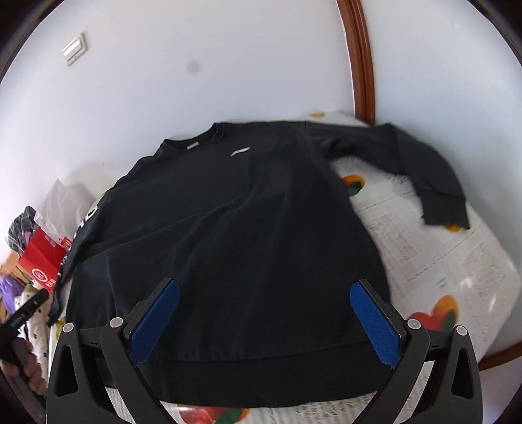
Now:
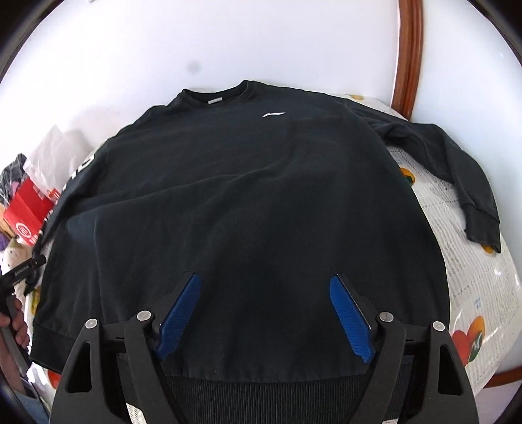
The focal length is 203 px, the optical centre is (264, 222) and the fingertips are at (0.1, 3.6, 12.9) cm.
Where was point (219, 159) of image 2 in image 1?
[195, 201]
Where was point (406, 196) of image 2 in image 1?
[341, 205]
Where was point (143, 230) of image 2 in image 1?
[143, 262]
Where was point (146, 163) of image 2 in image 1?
[141, 210]
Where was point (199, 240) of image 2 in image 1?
[181, 264]
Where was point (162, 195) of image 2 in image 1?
[154, 235]
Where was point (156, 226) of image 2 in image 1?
[151, 258]
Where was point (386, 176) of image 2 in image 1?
[326, 190]
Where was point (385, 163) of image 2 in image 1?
[326, 178]
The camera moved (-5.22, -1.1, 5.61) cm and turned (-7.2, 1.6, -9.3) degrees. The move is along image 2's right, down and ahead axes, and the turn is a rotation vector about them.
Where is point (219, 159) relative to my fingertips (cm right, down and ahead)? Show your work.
Match in image 1: (195, 201)
Lens distortion: small
With the camera's turn undone = (195, 201) rotated by (7.2, -1.6, 9.3) degrees = (193, 163)
Parallax in x = 193 - 219 = -26 px
Pixels from centre = 193 - 264 = -71 px
Depth = (focal length * move right - pixels from centre * move ahead) / parallax = (203 * (-5.22) - (-71) * 5.61) / (-26) = (-1059.66 - (-398.31)) / (-26) = -661.35 / (-26) = 25.4 cm
Right of the camera: about -6.0 cm
Down from the camera: about -8.3 cm
Offset = (right, down, depth) - fingertips = (-6.0, -8.3, 25.4) - (0.1, 3.6, 12.9) = (-6.1, -11.9, 12.5) cm
Between the fingers? no
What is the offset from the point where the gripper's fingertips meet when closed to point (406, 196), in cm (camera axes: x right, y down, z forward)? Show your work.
Match in image 1: (341, 205)
Lens distortion: too large to triangulate
Depth: about 17.5 cm
Right of the camera: about 15.0 cm
Down from the camera: about -2.7 cm
Offset = (right, down, depth) - fingertips = (15.0, -2.7, 17.5) - (0.1, 3.6, 12.9) = (14.9, -6.3, 4.6) cm
Between the fingers? no
